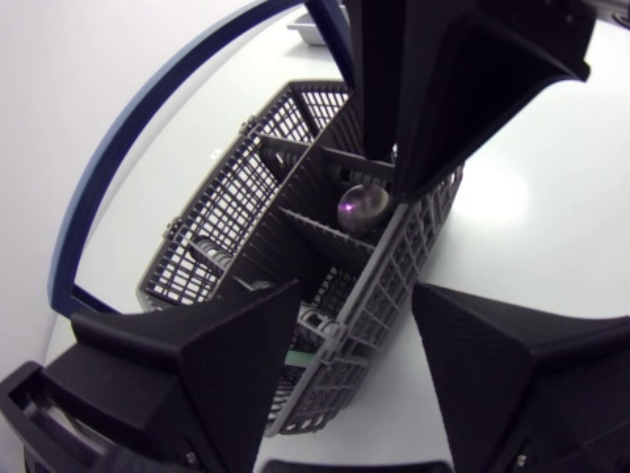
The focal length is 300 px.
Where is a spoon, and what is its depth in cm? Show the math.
Pixel: (362, 208)
Edges: (353, 186), (374, 229)
Apparent size = √((374 − 353)² + (229 − 186)²) = 48 px
True size ≈ 2.3 cm
Depth = focal length × true size / apparent size = 300 × 2.3 / 48 = 14.4 cm
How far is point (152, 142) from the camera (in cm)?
52.5
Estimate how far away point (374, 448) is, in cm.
18.1
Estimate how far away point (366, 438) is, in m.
0.187
